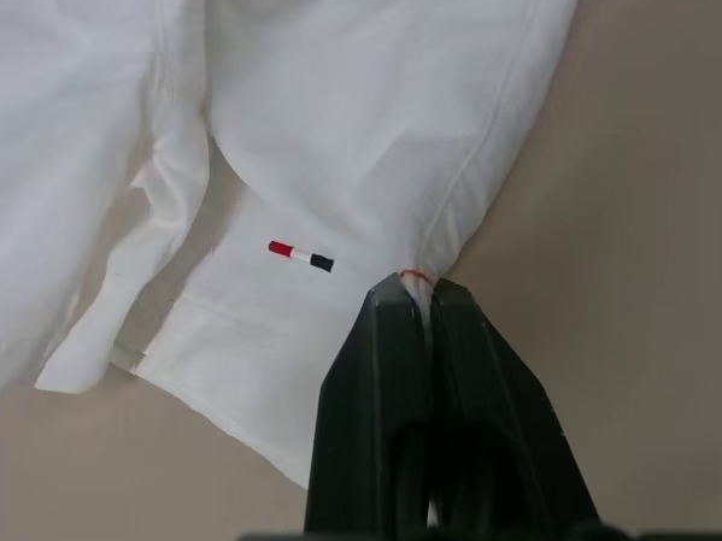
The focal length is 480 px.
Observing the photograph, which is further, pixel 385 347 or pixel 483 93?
pixel 483 93

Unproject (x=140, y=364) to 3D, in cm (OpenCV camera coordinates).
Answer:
(-7.4, 3.2, 15.9)

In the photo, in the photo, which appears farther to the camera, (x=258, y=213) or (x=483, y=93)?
(x=258, y=213)

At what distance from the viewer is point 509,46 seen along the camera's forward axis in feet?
0.373

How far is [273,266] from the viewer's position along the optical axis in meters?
0.142

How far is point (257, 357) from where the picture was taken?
0.143 meters

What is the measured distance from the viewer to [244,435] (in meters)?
0.144

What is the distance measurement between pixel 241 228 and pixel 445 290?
0.084 m

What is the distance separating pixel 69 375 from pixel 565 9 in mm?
186

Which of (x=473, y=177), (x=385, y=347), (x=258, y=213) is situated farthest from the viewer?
(x=258, y=213)

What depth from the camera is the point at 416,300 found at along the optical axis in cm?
8.0

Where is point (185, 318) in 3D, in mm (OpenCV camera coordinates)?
(-57, 16, 154)

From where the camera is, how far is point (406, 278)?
0.278 feet

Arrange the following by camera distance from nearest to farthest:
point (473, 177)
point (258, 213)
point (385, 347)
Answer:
1. point (385, 347)
2. point (473, 177)
3. point (258, 213)

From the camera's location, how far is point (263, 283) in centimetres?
14.4

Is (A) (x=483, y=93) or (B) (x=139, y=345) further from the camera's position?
(B) (x=139, y=345)

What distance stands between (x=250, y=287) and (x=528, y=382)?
0.322 feet

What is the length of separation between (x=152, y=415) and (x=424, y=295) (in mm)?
127

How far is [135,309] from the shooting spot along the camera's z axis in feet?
0.519

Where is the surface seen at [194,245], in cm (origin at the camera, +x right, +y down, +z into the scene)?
(-5.4, -0.8, 15.4)

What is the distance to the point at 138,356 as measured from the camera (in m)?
0.160

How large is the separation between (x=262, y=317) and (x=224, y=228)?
0.031 meters

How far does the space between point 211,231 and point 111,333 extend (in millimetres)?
47
